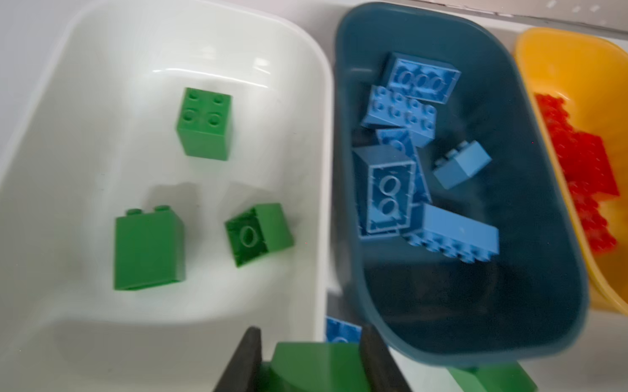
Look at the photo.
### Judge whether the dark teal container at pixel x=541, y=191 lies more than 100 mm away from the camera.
Yes

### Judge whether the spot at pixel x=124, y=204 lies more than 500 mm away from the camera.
No

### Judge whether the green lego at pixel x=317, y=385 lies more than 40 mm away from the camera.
Yes

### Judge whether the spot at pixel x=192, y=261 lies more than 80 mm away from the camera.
Yes

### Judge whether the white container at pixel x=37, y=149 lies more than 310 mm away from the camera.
No

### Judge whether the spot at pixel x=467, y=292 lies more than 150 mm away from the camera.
Yes

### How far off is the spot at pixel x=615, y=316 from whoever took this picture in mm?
274 mm

